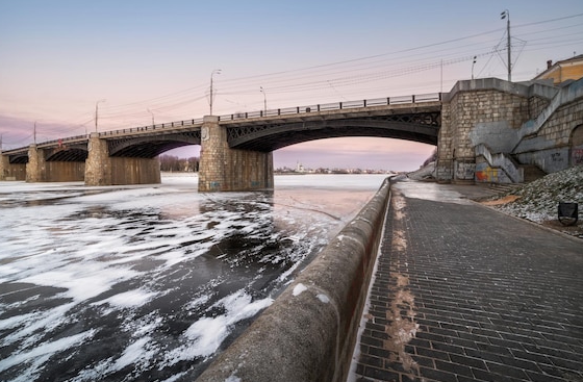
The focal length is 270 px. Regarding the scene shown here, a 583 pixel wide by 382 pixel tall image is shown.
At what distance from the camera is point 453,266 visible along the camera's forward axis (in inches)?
200

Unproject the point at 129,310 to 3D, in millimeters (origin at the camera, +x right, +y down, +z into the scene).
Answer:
(-2666, 1958, 4338)

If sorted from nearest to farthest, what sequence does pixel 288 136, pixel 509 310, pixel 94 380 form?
pixel 94 380, pixel 509 310, pixel 288 136

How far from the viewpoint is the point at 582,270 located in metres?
4.81

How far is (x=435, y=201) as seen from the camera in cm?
1465

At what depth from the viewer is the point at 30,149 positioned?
56979mm

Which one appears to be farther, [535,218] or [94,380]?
[535,218]

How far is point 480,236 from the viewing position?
724 centimetres

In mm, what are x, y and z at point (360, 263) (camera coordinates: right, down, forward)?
(787, 838, 3189)

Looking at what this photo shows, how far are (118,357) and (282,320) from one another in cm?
290

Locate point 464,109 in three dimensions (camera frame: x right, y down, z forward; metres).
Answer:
(14.88, -7.05, 23.97)

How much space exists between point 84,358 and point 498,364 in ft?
14.4

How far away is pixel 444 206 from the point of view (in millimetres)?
12699

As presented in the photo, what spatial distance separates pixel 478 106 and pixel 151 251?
27260mm

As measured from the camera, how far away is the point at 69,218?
13111 millimetres

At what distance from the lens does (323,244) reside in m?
8.82

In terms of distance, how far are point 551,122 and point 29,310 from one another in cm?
2524

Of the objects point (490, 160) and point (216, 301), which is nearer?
point (216, 301)

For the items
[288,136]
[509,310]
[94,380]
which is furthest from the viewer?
[288,136]

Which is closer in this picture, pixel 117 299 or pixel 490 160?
pixel 117 299

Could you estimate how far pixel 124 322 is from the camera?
3.99 m

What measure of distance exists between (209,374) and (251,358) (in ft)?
0.61

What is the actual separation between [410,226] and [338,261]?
269 inches
